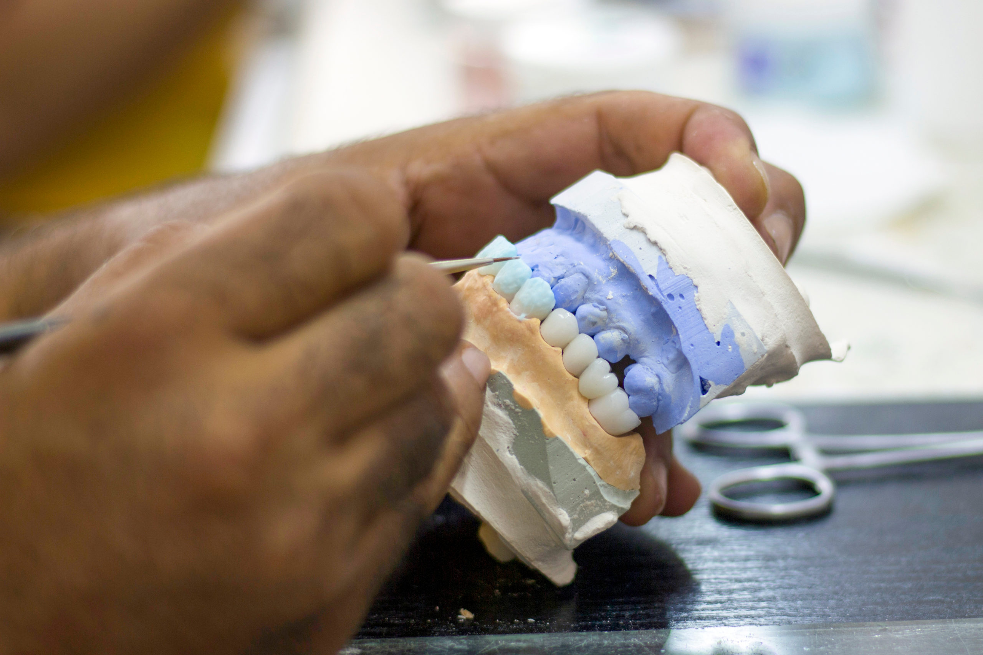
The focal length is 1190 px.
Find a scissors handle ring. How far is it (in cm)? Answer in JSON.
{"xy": [774, 508], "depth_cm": 25.6}
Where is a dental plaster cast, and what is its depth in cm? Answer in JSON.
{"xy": [604, 316], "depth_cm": 22.4}
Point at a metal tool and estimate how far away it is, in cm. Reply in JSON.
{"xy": [467, 263], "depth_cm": 21.3}
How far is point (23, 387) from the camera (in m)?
0.164
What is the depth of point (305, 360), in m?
0.165
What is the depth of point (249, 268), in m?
0.164
